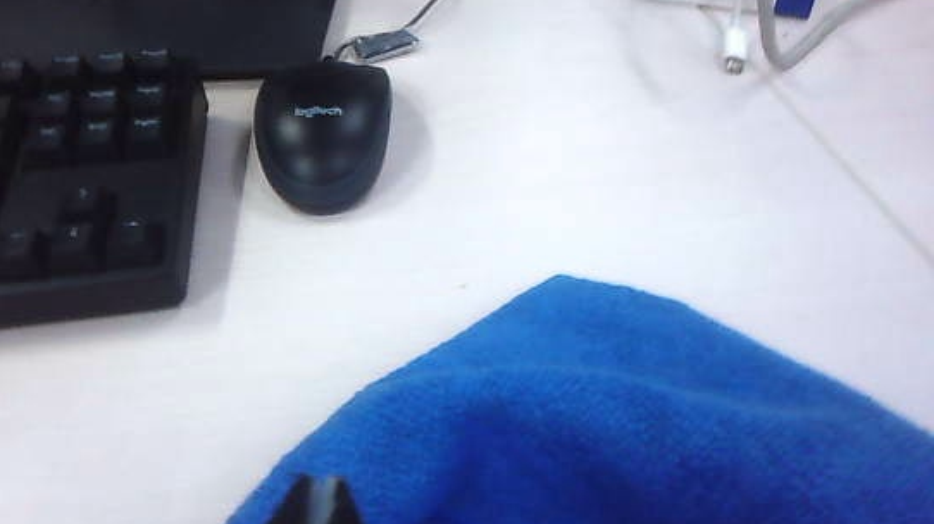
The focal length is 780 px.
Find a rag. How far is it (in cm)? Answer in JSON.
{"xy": [609, 449], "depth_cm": 16.6}
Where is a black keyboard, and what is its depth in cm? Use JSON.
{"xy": [2, 181], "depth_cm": 30.6}
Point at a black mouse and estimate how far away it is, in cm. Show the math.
Pixel: (323, 135)
Opposite edges: (252, 127), (387, 144)
Size in pixels = √((387 − 252)² + (144 − 127)²) = 136 px
Real size ≈ 5.9 cm
Depth = focal length × real size / size in pixels = 780 × 5.9 / 136 = 33.8 cm
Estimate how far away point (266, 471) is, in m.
0.236
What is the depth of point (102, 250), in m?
0.279
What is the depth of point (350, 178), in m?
0.322
